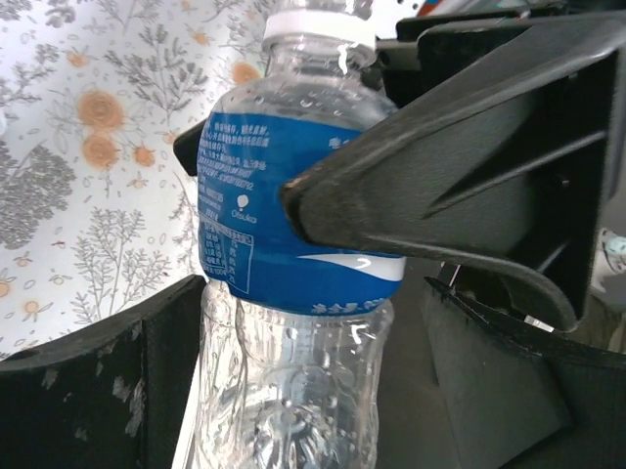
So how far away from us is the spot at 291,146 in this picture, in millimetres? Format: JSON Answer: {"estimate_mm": 88}
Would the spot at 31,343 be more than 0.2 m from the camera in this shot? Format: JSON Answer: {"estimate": true}
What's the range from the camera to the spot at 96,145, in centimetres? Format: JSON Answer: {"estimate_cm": 35.2}
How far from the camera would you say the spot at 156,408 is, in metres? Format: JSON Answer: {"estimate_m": 0.104}
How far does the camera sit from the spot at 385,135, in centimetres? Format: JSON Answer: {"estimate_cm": 7.6}
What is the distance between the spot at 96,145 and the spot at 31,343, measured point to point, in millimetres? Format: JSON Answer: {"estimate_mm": 178}
